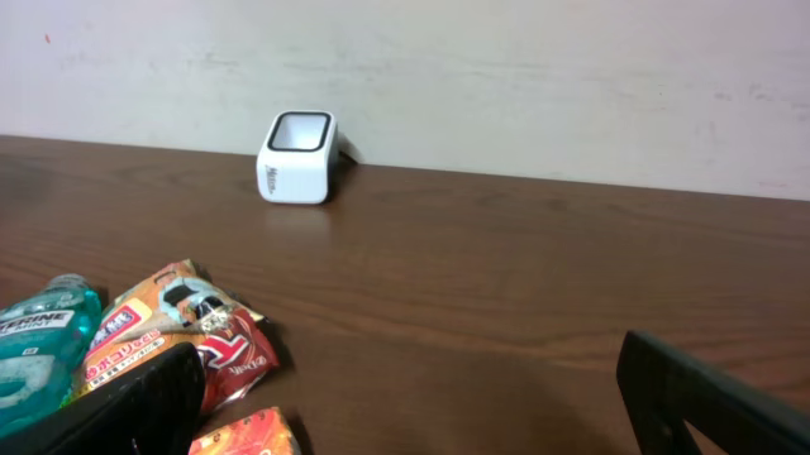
### What forward advance puts the fingertips level with the blue mouthwash bottle? I need it in m. Tell me briefly.
I'd say 0.134 metres.

### Is the gripper to the left of the blue mouthwash bottle in the image?
No.

